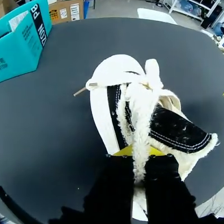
Of point x=95, y=168 and point x=78, y=49, the one nearer the lens is point x=95, y=168.
From the camera's viewpoint, the farther of point x=149, y=40 and point x=89, y=17 is point x=89, y=17.
The distance separating point x=184, y=23 and point x=149, y=40 is roughly 263.4 cm.
The estimated depth of point x=184, y=23 from the camera is 174.6 cm.
In this image, the depth of point x=100, y=163 is roughly 21.9 cm.
Relative to the camera, point x=74, y=21 sits at a depth of 35.8 cm.
